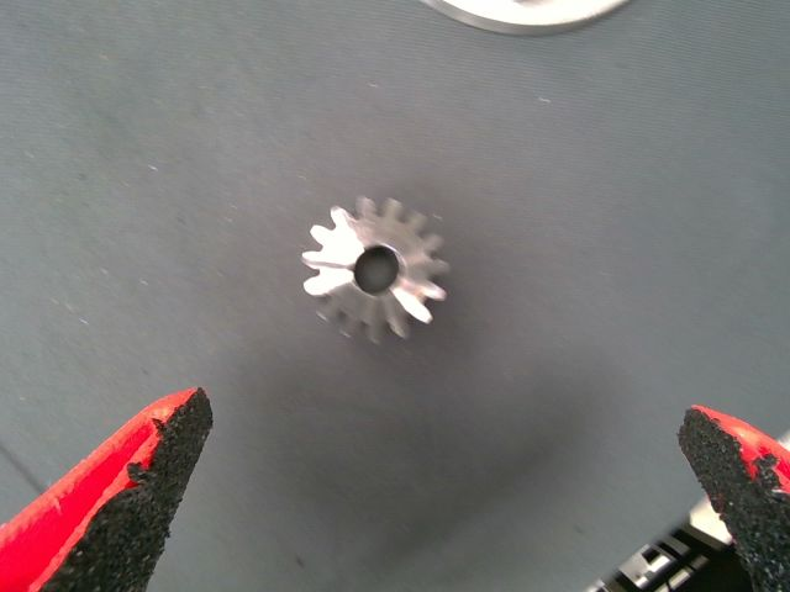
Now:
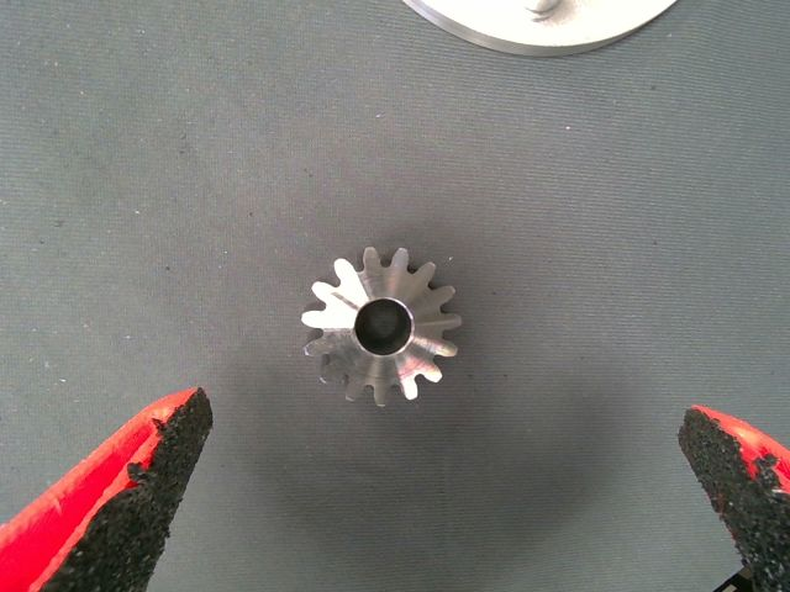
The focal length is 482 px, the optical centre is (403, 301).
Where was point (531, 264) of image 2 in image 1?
[511, 224]
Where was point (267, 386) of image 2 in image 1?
[270, 330]
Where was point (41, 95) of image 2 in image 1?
[66, 58]
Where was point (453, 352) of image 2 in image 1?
[440, 294]
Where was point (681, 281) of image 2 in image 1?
[648, 244]
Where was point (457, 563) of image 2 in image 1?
[442, 497]
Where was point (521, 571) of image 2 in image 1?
[501, 507]
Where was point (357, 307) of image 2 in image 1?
[353, 252]
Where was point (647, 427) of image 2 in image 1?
[616, 376]
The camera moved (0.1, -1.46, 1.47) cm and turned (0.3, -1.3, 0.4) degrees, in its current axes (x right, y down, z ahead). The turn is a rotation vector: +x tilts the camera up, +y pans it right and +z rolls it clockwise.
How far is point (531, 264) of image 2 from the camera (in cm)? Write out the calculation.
Same point in image 1: (511, 224)
Lens distortion: small
Corrected for the turn = (511, 224) rotated by (-0.3, 1.3, -0.4) degrees = (522, 225)
Shift in y = 225 − 264 = -39 px
Pixels from centre = 225 − 301 = -76 px
Depth = (focal length × move down − pixels from centre × move ahead) / shift = (482 × (-1.46) − (-76) × 1.47) / (-39) = (-703.72 − (-111.72)) / (-39) = -592 / (-39) = 15.2 cm
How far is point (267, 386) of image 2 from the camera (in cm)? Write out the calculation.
Same point in image 1: (270, 330)
Lens distortion: small
Corrected for the turn = (270, 330) rotated by (-0.3, 1.3, -0.4) degrees = (282, 333)
Shift in y = 333 − 386 = -53 px
Pixels from centre = 333 − 301 = 32 px
Depth = (focal length × move down − pixels from centre × move ahead) / shift = (482 × (-1.46) − 32 × 1.47) / (-53) = (-703.72 − 47.04) / (-53) = -750.76 / (-53) = 14.2 cm
